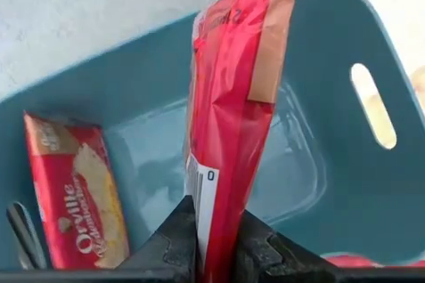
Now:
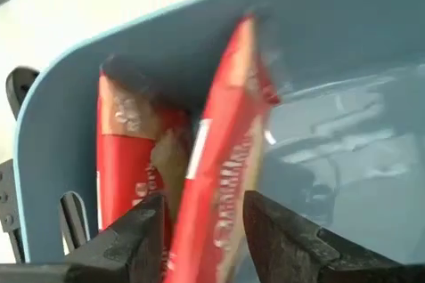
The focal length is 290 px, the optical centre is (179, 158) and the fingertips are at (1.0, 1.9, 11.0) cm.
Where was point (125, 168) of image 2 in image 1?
[55, 177]
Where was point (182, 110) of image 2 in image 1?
[94, 126]
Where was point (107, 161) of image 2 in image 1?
[41, 174]
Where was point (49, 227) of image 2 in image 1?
[2, 233]
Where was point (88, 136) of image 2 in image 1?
[22, 158]
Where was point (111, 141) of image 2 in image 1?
[41, 160]
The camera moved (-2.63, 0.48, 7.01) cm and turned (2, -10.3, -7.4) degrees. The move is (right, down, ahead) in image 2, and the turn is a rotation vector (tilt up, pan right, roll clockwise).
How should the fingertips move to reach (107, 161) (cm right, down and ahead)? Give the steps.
Same point in image 1: (41, 174)
Lens distortion: small
With the camera's turn undone = (41, 174) rotated by (-2, 10.3, 7.4) degrees = (99, 169)
Parallax in x = 99 − 107 = -8 px, too small to triangulate
Depth ≈ 13.5 cm
Right of the camera = (x − centre x) × depth ÷ focal length = (107 − 179) × 13.5 ÷ 290 = -3.4 cm
Down from the camera = (y − centre y) × depth ÷ focal length = (161 − 158) × 13.5 ÷ 290 = 0.1 cm
Offset = (right, down, depth) − fingertips = (-3.4, 0.1, 13.5) − (1.0, 1.9, 11.0) = (-4.4, -1.8, 2.5) cm
If I closed now, would that point be between the fingertips? no
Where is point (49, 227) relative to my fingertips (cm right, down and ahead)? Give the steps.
Same point in image 1: (2, 233)
Lens distortion: small
With the camera's turn undone = (2, 233) rotated by (-2, 10.3, 7.4) degrees = (58, 218)
Parallax in x = 58 − 49 = 9 px, too small to triangulate
Depth ≈ 14.0 cm
Right of the camera = (x − centre x) × depth ÷ focal length = (49 − 179) × 14.0 ÷ 290 = -6.3 cm
Down from the camera = (y − centre y) × depth ÷ focal length = (227 − 158) × 14.0 ÷ 290 = 3.3 cm
Offset = (right, down, depth) − fingertips = (-6.3, 3.3, 14.0) − (1.0, 1.9, 11.0) = (-7.3, 1.4, 3.0) cm
If I closed now, would that point be between the fingertips? no
